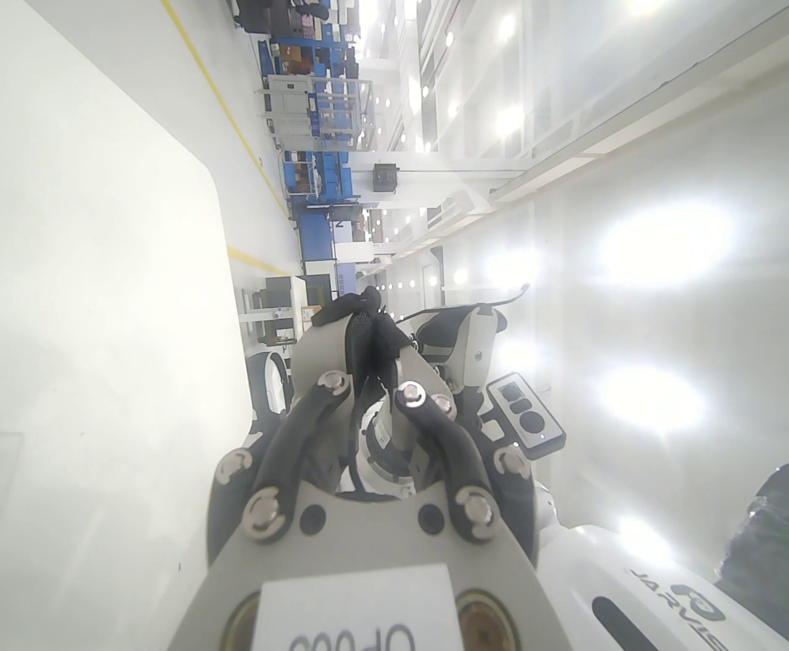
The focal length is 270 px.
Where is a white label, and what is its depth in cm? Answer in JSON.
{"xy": [404, 609], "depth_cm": 5.2}
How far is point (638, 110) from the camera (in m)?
2.163
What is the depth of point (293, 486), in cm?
7.3
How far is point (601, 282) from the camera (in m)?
2.968
